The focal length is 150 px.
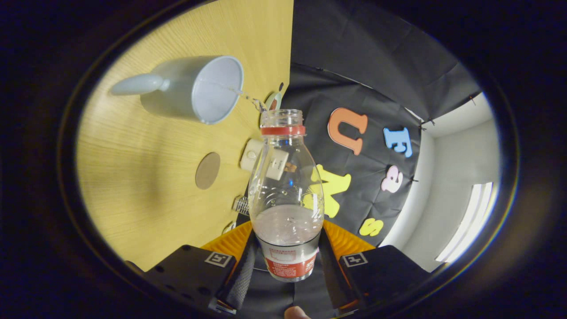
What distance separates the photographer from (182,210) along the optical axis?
289mm

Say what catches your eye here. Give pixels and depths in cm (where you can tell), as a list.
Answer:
- tabletop (133,177)
- bottle (285,195): 9.4 cm
- cup (195,88): 7.7 cm
- coaster (207,170): 37.1 cm

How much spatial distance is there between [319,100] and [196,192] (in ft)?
3.123

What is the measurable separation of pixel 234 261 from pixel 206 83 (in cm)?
14.9

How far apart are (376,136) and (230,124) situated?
1.055 meters

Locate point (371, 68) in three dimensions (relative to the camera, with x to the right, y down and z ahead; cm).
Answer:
(60.7, -79.9, 67.6)

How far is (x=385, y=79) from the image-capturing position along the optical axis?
0.725 meters

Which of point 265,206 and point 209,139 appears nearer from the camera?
point 265,206

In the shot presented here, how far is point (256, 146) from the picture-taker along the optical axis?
53.1 cm

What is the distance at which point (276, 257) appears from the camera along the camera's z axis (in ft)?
0.320

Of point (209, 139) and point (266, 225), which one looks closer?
point (266, 225)

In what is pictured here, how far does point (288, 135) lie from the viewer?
95mm

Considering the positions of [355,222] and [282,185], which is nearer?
[282,185]

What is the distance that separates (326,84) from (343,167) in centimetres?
73.0

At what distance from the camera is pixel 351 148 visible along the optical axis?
0.946m

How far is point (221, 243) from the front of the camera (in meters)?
0.088

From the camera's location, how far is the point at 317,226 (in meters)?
0.100

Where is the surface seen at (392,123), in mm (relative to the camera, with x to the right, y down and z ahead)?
(928, -424, 995)
